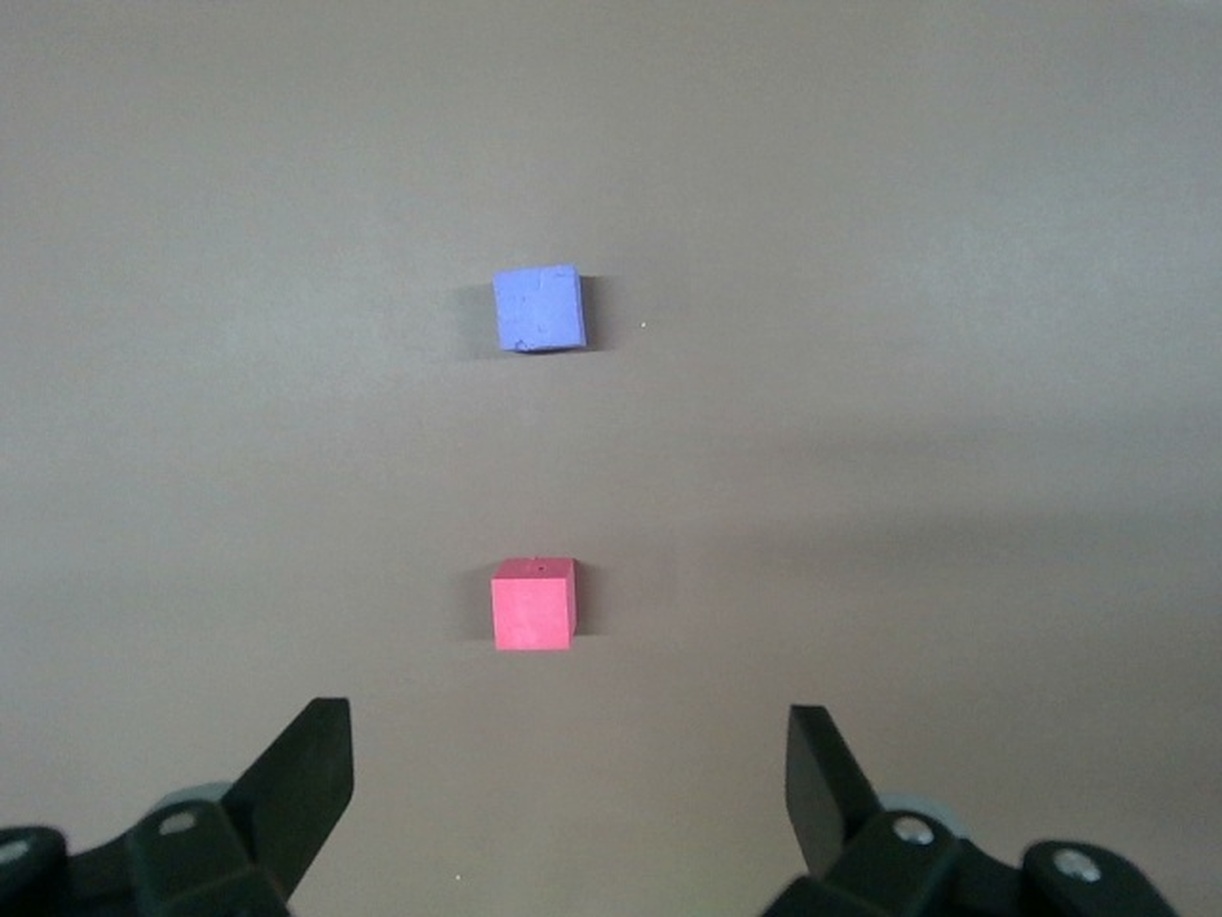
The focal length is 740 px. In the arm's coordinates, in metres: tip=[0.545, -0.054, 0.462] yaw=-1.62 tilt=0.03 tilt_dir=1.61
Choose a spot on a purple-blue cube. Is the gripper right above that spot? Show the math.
Purple-blue cube: at (537, 310)
Going straight down, the gripper lands at: (623, 489)
Offset right in the picture ≈ -0.061 m
Offset up in the picture ≈ 0.144 m
Picture right, in the arm's axes = (cos(yaw), sin(yaw)) = (cos(-1.62), sin(-1.62)) = (-0.049, -0.999)
Picture up, in the arm's axes = (-sin(yaw), cos(yaw)) = (0.999, -0.049)
Move = offset right · picture right + offset up · picture up = -0.061 · (-0.049, -0.999) + 0.144 · (0.999, -0.049) = (0.147, 0.054) m
New position = tip + move = (0.545, -0.054) + (0.147, 0.054) = (0.692, 0.000) m
Distance to move = √(0.147² + 0.054²) = 0.157 m
Lined up (within 0.02 m)? 0.157 ≥ 0.02, so no
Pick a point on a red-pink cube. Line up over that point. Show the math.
Red-pink cube: at (535, 604)
Going straight down, the gripper lands at: (623, 489)
Offset right in the picture ≈ -0.070 m
Offset up in the picture ≈ -0.086 m
Picture right, in the arm's axes = (cos(yaw), sin(yaw)) = (cos(-1.62), sin(-1.62)) = (-0.049, -0.999)
Picture up, in the arm's axes = (-sin(yaw), cos(yaw)) = (0.999, -0.049)
Move = offset right · picture right + offset up · picture up = -0.070 · (-0.049, -0.999) + (-0.086) · (0.999, -0.049) = (-0.082, 0.074) m
New position = tip + move = (0.545, -0.054) + (-0.082, 0.074) = (0.463, 0.020) m
Distance to move = √((-0.082)² + 0.074²) = 0.110 m
Lined up before the move (within 0.02 m)? 0.110 ≥ 0.02, so no
